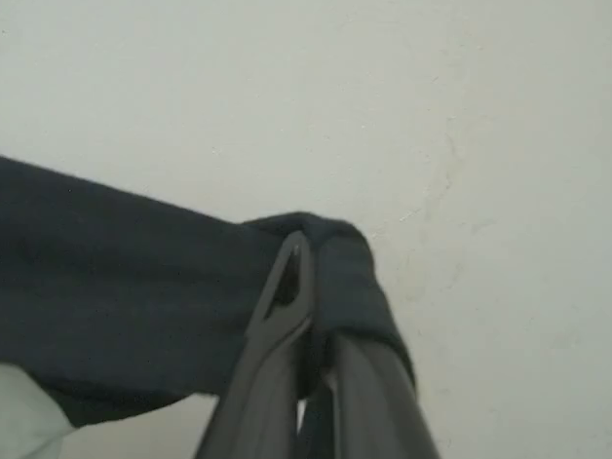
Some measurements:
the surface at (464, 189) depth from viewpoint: 25.7 cm
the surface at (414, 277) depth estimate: 28.0 cm
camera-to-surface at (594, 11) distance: 24.1 cm
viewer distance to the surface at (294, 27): 22.1 cm
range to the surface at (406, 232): 26.7 cm
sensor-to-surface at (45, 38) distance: 22.2 cm
